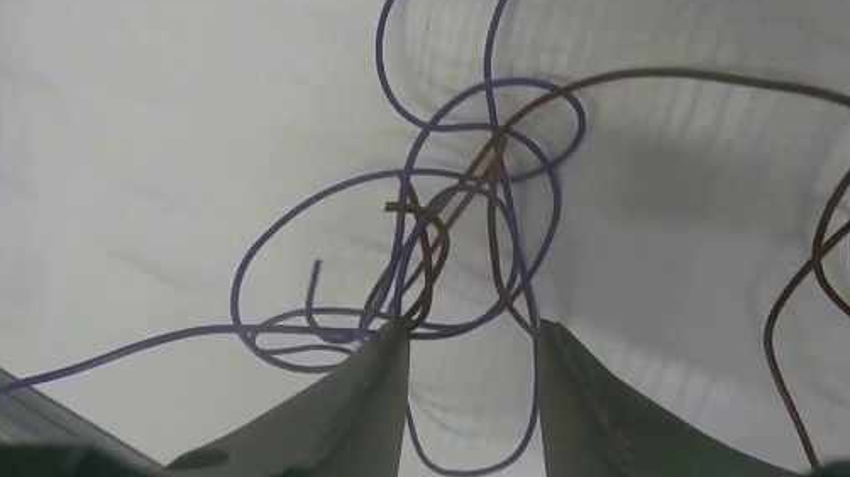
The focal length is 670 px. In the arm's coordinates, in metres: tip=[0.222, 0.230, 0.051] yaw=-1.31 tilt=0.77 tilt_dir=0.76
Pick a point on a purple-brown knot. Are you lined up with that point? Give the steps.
Purple-brown knot: at (473, 185)
Going straight down, the gripper lands at: (549, 287)
Offset right in the image ~ -0.025 m
Offset up in the image ~ 0.028 m
Image right, in the arm's axes = (cos(yaw), sin(yaw)) = (cos(-1.31), sin(-1.31)) = (0.258, -0.966)
Image up, in the arm's axes = (-sin(yaw), cos(yaw)) = (0.966, 0.258)
Move = offset right * image right + offset up * image up = -0.025 * (0.258, -0.966) + 0.028 * (0.966, 0.258) = (0.021, 0.031) m
New position = tip + move = (0.222, 0.230) + (0.021, 0.031) = (0.243, 0.261) m
Length of the move = sqrt(0.021**2 + 0.031**2) = 0.037 m
Lined up (within 0.02 m)? 0.037 >= 0.02, so no
